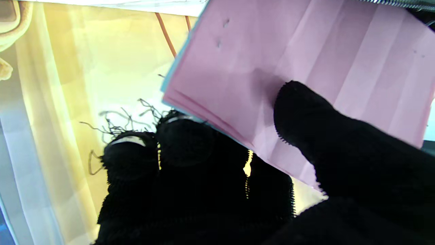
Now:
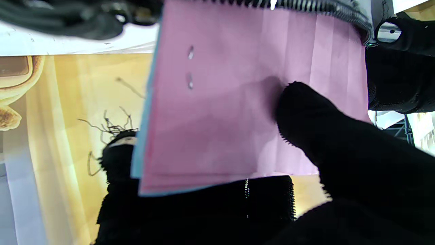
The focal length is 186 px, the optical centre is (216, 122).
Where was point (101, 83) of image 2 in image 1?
[96, 39]
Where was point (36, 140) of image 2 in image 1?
[30, 93]
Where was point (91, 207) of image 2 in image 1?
[90, 163]
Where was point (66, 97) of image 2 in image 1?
[59, 51]
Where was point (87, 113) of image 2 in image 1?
[82, 70]
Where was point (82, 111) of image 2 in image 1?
[77, 67]
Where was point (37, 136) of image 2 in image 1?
[31, 90]
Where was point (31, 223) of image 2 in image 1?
[31, 174]
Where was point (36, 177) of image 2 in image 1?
[33, 131]
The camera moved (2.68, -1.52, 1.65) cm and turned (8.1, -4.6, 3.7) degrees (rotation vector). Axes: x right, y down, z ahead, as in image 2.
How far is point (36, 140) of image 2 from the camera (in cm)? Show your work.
In image 1: (30, 93)
Lens distortion: small
Corrected for the turn = (30, 93) rotated by (-8.1, 4.6, -3.7) degrees = (58, 131)
Shift in x = 58 - 36 = 22 px
Pixels from centre = 58 - 216 = -158 px
Depth = (focal length × move right - pixels from centre × move ahead) / shift = (186 × 2.68 - (-158) × 1.65) / 22 = (498.48 - (-260.7)) / 22 = 759.18 / 22 = 34.5 cm
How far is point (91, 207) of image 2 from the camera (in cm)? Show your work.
In image 1: (90, 163)
Lens distortion: small
Corrected for the turn = (90, 163) rotated by (-8.1, 4.6, -3.7) degrees = (109, 197)
Shift in x = 109 - 91 = 18 px
Pixels from centre = 109 - 216 = -107 px
Depth = (focal length × move right - pixels from centre × move ahead) / shift = (186 × 2.68 - (-107) × 1.65) / 18 = (498.48 - (-176.55)) / 18 = 675.03 / 18 = 37.5 cm
